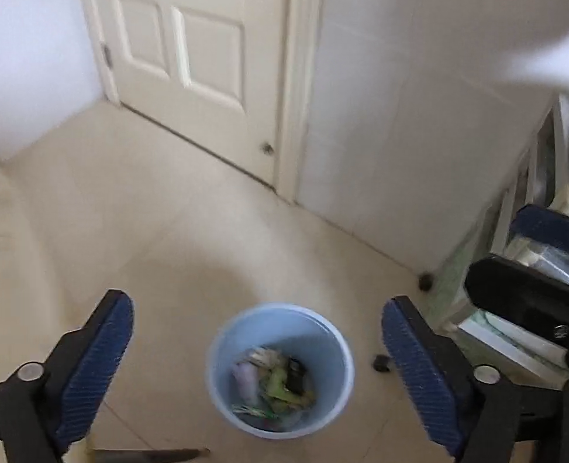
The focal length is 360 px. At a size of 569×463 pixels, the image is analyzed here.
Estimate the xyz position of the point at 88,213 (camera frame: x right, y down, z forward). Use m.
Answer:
(-0.622, -0.048, 1.049)

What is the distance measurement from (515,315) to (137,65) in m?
1.329

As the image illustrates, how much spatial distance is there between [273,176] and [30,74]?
996 mm

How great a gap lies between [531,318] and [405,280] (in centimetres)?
95.1

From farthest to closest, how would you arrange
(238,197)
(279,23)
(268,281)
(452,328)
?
(238,197), (268,281), (279,23), (452,328)

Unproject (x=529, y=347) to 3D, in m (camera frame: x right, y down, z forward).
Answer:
(0.435, 0.215, 0.522)

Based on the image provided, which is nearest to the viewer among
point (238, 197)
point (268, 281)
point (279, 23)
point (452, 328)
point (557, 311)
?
point (557, 311)

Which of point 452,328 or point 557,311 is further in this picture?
point 452,328

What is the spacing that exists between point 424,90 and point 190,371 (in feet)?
2.625

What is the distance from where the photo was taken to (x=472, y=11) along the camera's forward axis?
0.461 m

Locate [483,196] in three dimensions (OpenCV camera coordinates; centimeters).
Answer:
(42.8, -6.6, 70.3)

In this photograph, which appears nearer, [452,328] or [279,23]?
[452,328]

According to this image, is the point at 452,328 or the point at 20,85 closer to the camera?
the point at 452,328

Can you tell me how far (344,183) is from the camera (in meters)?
0.944

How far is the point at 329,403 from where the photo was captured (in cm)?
62.1

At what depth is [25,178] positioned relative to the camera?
3.605 ft

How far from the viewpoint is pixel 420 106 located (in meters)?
0.657

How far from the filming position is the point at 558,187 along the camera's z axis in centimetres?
32.4

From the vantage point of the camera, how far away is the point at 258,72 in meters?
0.845

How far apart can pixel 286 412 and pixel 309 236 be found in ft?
1.676

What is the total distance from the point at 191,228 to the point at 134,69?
0.638 meters

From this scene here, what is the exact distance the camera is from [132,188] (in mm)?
1120

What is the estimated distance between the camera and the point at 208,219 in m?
1.081
